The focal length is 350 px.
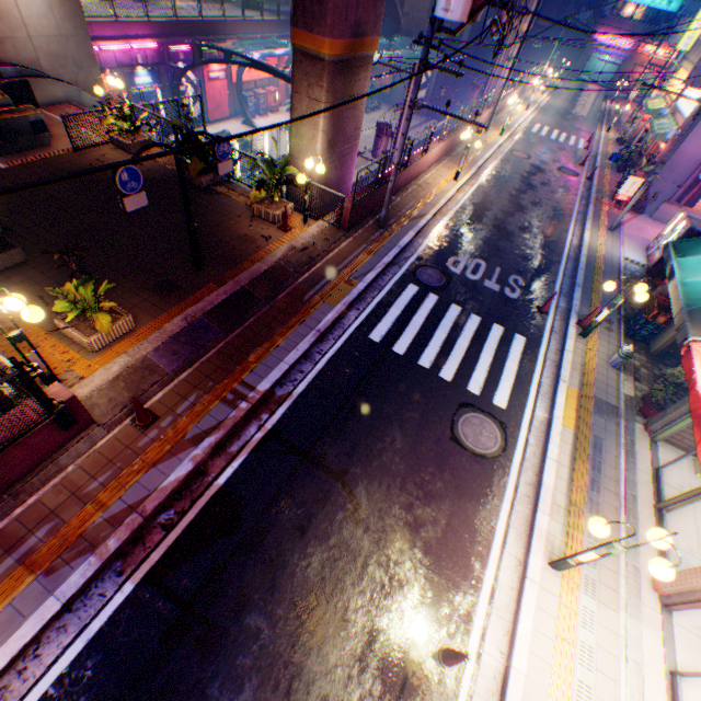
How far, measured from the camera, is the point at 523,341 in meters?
11.0

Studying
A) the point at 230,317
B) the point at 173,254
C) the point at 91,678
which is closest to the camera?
the point at 91,678

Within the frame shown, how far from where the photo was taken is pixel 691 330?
298 inches

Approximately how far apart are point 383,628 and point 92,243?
1173 cm

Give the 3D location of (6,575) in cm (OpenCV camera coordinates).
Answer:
(-508, 332, 517)

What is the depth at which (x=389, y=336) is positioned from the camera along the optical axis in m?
10.1

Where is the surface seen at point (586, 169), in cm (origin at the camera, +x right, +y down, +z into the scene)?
(1613, -1239, 2395)

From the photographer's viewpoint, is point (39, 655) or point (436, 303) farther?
point (436, 303)

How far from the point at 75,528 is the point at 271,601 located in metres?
3.39

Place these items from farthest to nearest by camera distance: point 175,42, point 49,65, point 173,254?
point 175,42 → point 49,65 → point 173,254

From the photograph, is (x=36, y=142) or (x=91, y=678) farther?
(x=36, y=142)

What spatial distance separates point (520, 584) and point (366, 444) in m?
3.77

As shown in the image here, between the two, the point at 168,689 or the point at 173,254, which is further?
the point at 173,254

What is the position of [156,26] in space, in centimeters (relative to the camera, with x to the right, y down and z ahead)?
(-1386, -2307, 2498)

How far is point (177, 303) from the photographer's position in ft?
29.6

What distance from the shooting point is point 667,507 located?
7473mm

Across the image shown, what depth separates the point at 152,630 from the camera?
17.1 feet

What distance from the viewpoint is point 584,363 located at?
34.3ft

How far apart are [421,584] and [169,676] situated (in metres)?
4.02

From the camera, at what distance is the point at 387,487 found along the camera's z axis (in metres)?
7.21

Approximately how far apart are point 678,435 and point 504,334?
478cm

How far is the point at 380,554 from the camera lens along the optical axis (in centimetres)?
638

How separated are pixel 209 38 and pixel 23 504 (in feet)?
120
